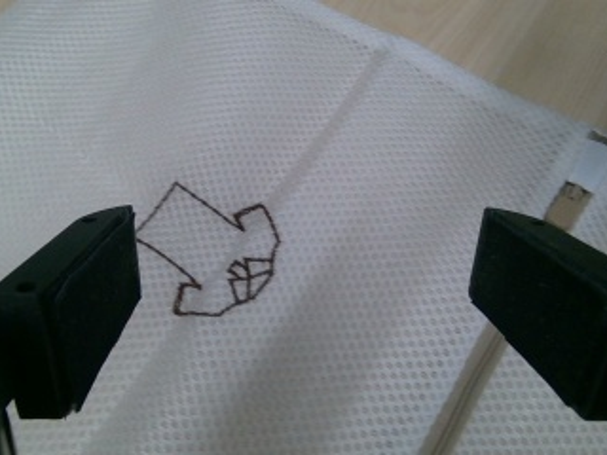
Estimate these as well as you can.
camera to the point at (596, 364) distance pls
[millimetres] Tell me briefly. About 74 mm.
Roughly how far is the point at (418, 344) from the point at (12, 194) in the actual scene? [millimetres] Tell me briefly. roughly 210 mm
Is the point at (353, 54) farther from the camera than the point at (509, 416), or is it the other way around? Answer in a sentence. I'd go with the point at (353, 54).
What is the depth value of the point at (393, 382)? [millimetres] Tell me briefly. Close to 177 mm.
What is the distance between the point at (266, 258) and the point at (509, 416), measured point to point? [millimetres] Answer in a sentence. I get 121 mm.
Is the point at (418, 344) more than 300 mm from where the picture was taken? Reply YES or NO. NO
